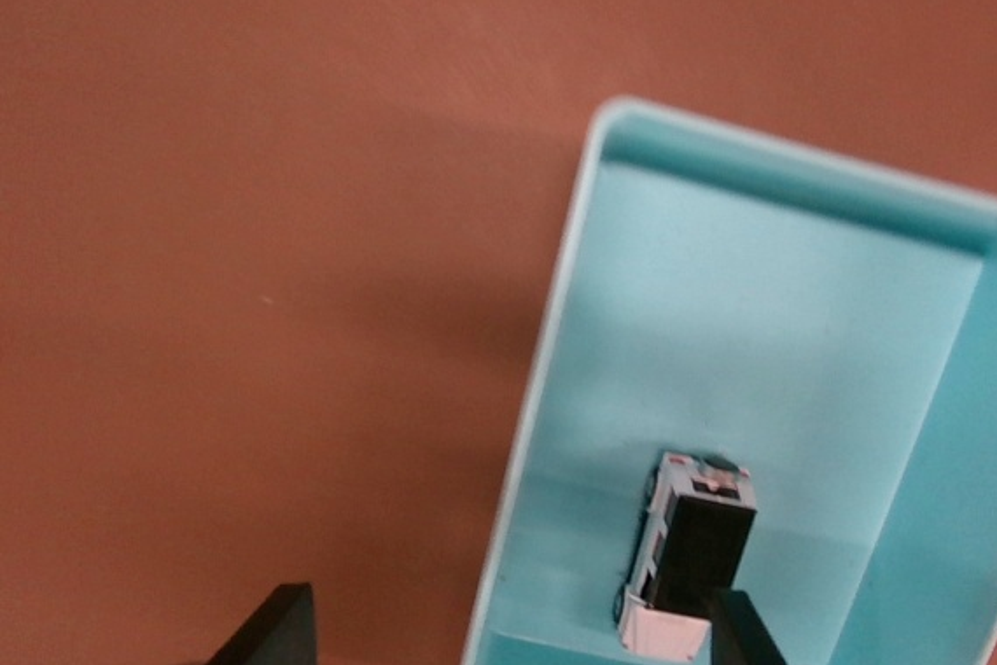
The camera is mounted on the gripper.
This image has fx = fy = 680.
the white jeep toy at x=688, y=555 real width - 5 cm.
estimated depth of the white jeep toy at x=688, y=555 - 35 cm.
